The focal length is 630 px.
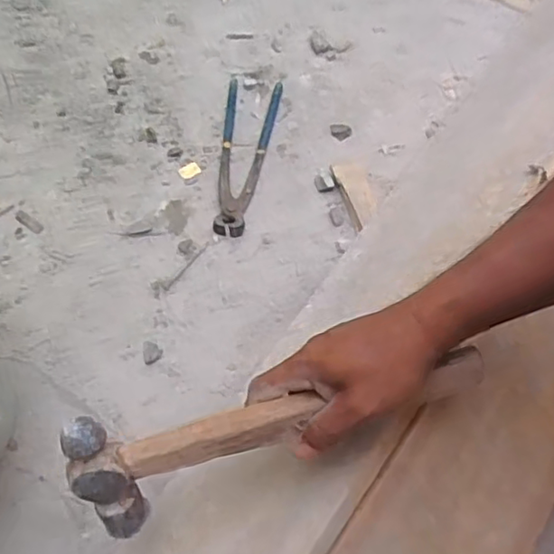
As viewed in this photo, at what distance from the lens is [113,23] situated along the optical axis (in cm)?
82.6

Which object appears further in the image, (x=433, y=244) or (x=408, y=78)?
(x=408, y=78)

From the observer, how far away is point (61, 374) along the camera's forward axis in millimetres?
638

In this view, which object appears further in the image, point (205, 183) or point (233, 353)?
point (205, 183)

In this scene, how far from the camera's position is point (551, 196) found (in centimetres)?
39.3

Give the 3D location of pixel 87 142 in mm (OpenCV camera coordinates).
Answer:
(-224, -158, 760)

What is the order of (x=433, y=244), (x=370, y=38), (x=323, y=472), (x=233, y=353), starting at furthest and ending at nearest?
(x=370, y=38)
(x=233, y=353)
(x=433, y=244)
(x=323, y=472)

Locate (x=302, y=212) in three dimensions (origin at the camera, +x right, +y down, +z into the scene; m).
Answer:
(0.030, -0.072, 0.719)

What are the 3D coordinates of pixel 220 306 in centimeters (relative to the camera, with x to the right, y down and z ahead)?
(-5.9, 3.3, 67.0)

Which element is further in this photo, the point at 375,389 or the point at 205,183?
the point at 205,183

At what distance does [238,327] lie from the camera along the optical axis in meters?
0.657

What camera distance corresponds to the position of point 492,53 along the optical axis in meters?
0.797

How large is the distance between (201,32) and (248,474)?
0.566 m

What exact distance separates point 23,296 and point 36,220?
0.306 feet

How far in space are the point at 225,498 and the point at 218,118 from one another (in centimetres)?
46.2

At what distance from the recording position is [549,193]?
15.64 inches

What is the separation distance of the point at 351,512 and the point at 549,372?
228 millimetres

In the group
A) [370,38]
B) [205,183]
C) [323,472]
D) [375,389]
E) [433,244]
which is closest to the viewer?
[375,389]

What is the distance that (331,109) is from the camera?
77.6 cm

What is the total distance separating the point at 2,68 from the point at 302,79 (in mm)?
377

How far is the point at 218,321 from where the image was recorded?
0.662m

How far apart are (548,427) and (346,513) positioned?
0.214 metres

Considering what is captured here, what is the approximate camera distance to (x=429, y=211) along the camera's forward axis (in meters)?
0.614
